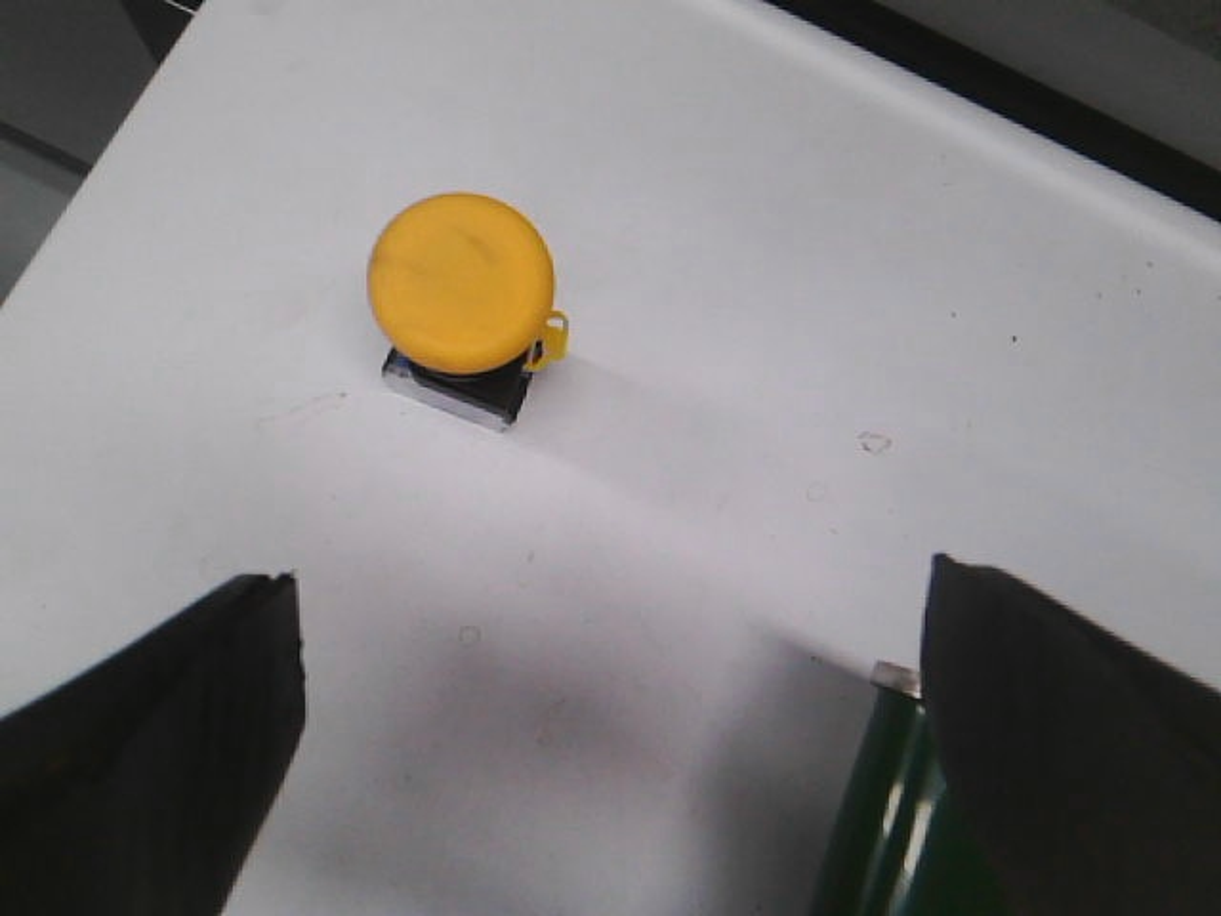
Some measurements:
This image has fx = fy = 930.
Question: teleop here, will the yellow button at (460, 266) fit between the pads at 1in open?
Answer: no

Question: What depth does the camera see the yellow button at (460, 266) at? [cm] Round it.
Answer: 19cm

